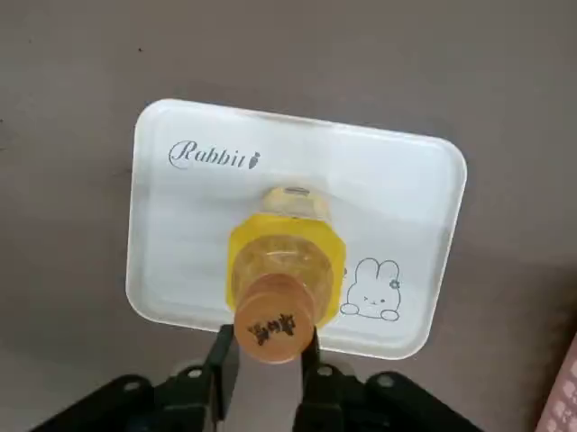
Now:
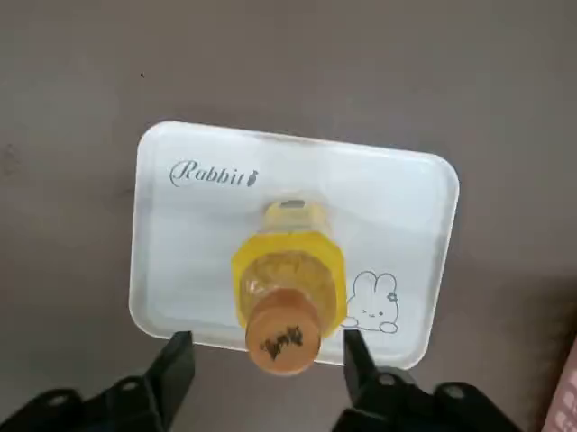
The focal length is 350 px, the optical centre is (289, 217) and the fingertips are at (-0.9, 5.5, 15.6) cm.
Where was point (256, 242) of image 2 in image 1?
[251, 225]
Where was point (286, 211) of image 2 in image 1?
[286, 197]
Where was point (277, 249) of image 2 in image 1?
[272, 233]
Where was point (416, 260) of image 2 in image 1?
[418, 250]
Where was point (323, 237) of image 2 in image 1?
[323, 223]
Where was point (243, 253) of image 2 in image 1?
[238, 236]
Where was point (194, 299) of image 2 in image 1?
[192, 284]
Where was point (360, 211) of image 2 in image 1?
[363, 197]
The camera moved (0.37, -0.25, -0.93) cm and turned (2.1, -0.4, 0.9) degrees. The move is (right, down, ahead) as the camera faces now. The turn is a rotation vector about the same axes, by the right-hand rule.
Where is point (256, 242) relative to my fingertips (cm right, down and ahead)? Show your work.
In image 1: (251, 225)
Lens distortion: small
With the camera's turn undone = (251, 225) rotated by (-2.1, 0.4, -0.9) degrees = (254, 238)
Parallax in y = 238 − 242 = -4 px, too small to triangulate
Depth ≈ 19.4 cm
Right of the camera = (x − centre x) × depth ÷ focal length = (256 − 289) × 19.4 ÷ 350 = -1.8 cm
Down from the camera = (y − centre y) × depth ÷ focal length = (242 − 217) × 19.4 ÷ 350 = 1.4 cm
Offset = (right, down, depth) − fingertips = (-1.8, 1.4, 19.4) − (-0.9, 5.5, 15.6) = (-0.9, -4.1, 3.8) cm
Between the fingers? no
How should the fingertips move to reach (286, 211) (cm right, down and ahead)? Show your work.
In image 1: (286, 197)
Lens distortion: small
With the camera's turn undone = (286, 197) rotated by (-2.1, 0.4, -0.9) degrees = (288, 210)
Parallax in x = 288 − 286 = 2 px, too small to triangulate
Depth ≈ 31.0 cm
Right of the camera = (x − centre x) × depth ÷ focal length = (286 − 289) × 31.0 ÷ 350 = -0.3 cm
Down from the camera = (y − centre y) × depth ÷ focal length = (211 − 217) × 31.0 ÷ 350 = -0.5 cm
Offset = (right, down, depth) − fingertips = (-0.3, -0.5, 31.0) − (-0.9, 5.5, 15.6) = (0.6, -6.0, 15.4) cm
Between the fingers? no
